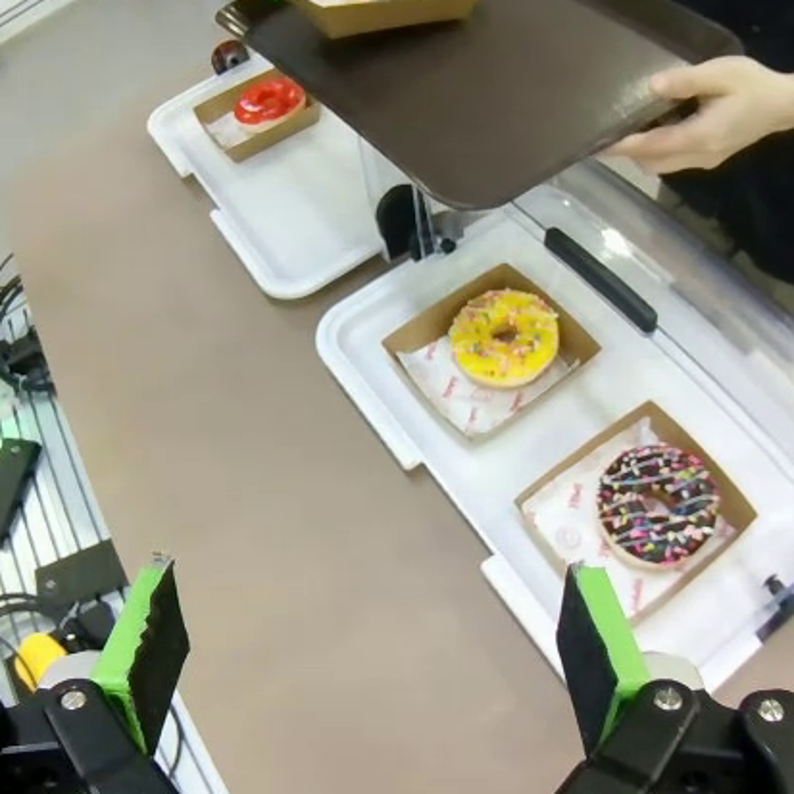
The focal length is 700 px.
If I drew a straight line from the yellow donut near (x=502, y=337) to the sprinkled donut near (x=656, y=491), how long would it be? (Unit: meters) -> 0.19
How wide is the yellow donut near (x=502, y=337), for grasping purposes? (Unit: meters) -> 0.09
Where along the depth axis is the dark tray, counting from the camera? (Unit: meters) -> 0.44
